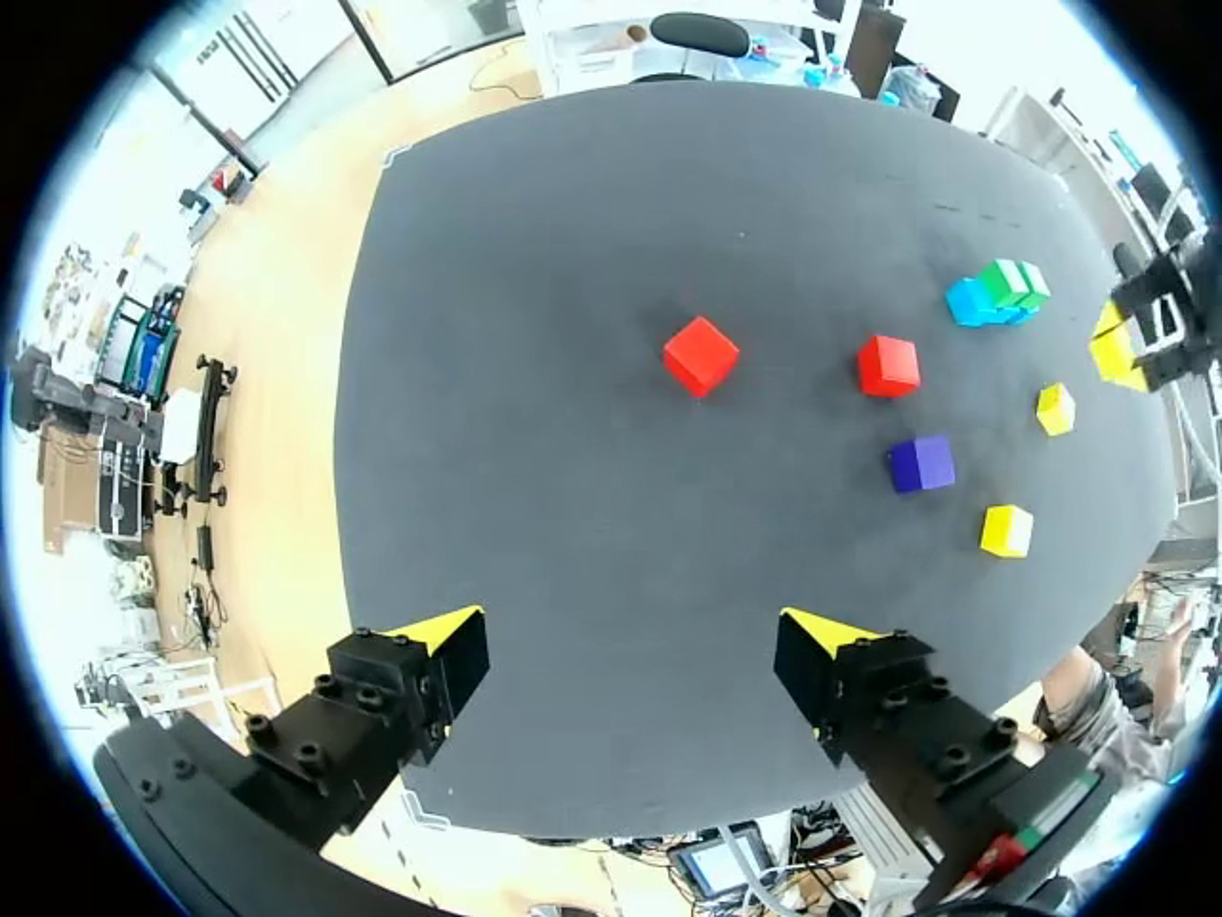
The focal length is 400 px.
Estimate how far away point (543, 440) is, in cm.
23.8
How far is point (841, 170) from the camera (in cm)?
25.8
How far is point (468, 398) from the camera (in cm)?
24.6
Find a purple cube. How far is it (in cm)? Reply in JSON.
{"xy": [923, 467], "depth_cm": 18.9}
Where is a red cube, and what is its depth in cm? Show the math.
Position in the image: (697, 354)
Endpoints: (678, 334), (722, 379)
Size in pixels = sqrt((722 - 678)**2 + (379 - 334)**2) = 63 px
True size ~ 3.5 cm
Depth = focal length * true size / size in pixels = 400 * 3.5 / 63 = 22.2 cm
